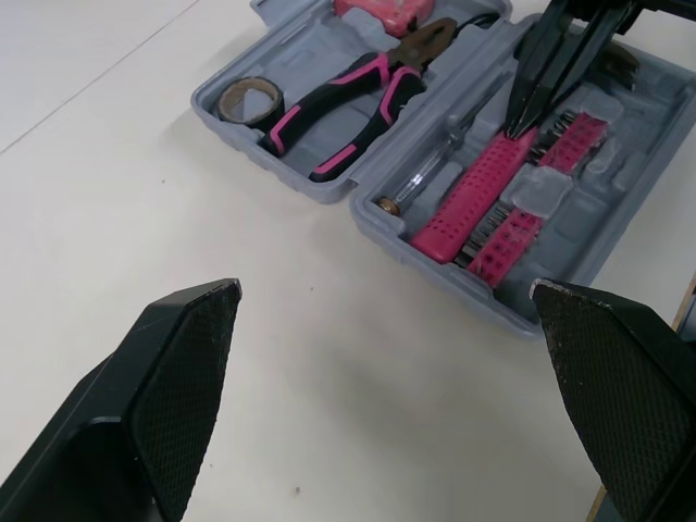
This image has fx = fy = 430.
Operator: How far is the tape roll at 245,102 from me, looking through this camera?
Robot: Looks like 27.1 cm.
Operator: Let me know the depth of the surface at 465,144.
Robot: Somewhere near 24.9 cm.
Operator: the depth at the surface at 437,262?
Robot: That's 21.3 cm.
